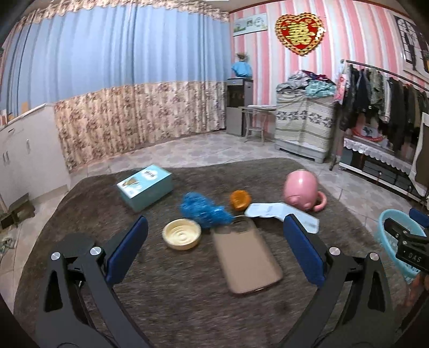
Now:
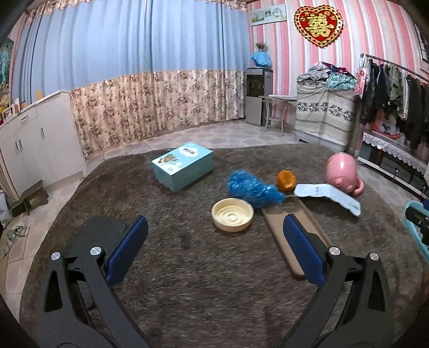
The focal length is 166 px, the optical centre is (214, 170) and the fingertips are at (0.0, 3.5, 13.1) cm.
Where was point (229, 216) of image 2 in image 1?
[180, 235]
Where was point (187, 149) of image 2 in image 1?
[149, 172]
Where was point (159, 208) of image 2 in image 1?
[122, 227]
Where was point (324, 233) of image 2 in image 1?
[269, 253]
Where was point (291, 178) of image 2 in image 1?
[245, 198]
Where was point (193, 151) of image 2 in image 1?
[153, 174]
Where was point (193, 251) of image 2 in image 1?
[146, 265]
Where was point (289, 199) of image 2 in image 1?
[240, 219]
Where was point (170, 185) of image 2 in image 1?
[132, 206]
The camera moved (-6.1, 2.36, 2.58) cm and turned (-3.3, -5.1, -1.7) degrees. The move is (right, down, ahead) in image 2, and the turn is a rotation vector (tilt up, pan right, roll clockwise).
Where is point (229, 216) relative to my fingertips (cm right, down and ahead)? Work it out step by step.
Same point in image 1: (180, 235)
Lens distortion: too large to triangulate
Depth by eye: about 24.9 cm
Right of the camera = (x - centre x) * depth / focal length = (229 - 214) * 24.9 / 166 = 2.2 cm
Down from the camera = (y - centre y) * depth / focal length = (216 - 170) * 24.9 / 166 = 6.9 cm
From the fingertips = (right, down, depth) - fingertips = (2.2, 6.9, 24.9) - (0.0, 3.5, 13.1) = (2.2, 3.4, 11.8) cm
Between the fingers? no
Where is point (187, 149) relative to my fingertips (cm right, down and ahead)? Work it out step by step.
Same point in image 1: (149, 172)
Lens distortion: too large to triangulate
Depth by eye: about 34.8 cm
Right of the camera = (x - centre x) * depth / focal length = (187 - 214) * 34.8 / 166 = -5.7 cm
Down from the camera = (y - centre y) * depth / focal length = (149 - 170) * 34.8 / 166 = -4.4 cm
From the fingertips = (right, down, depth) - fingertips = (-5.7, -4.4, 34.8) - (0.0, 3.5, 13.1) = (-5.7, -7.9, 21.7) cm
Between the fingers? no
